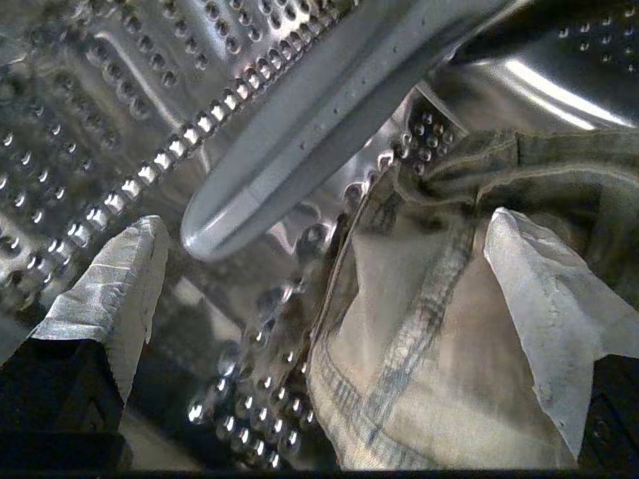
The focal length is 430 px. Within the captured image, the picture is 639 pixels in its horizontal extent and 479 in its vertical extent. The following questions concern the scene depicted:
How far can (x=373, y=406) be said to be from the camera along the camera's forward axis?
164mm

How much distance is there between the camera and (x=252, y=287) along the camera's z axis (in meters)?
0.256

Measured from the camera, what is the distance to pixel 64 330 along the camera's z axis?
0.244ft

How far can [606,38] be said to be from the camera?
27.6 cm

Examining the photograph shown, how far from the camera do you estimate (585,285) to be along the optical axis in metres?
0.088

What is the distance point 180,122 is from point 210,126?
0.017 meters

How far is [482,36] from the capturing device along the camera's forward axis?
294 mm

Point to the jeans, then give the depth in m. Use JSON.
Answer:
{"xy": [430, 332], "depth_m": 0.155}

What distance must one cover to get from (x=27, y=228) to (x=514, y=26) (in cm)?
31.4

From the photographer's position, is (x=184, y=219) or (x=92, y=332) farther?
(x=184, y=219)

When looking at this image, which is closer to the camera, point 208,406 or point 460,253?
point 460,253

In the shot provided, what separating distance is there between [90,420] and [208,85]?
20.6cm

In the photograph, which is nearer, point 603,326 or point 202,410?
point 603,326

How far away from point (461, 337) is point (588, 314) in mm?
72

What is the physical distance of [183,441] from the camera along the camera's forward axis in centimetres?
22.2

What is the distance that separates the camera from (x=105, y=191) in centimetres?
21.5

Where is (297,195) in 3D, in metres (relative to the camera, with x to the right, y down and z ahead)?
(-0.015, -0.028, 0.269)

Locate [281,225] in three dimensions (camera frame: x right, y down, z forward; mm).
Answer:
(-24, -9, 269)
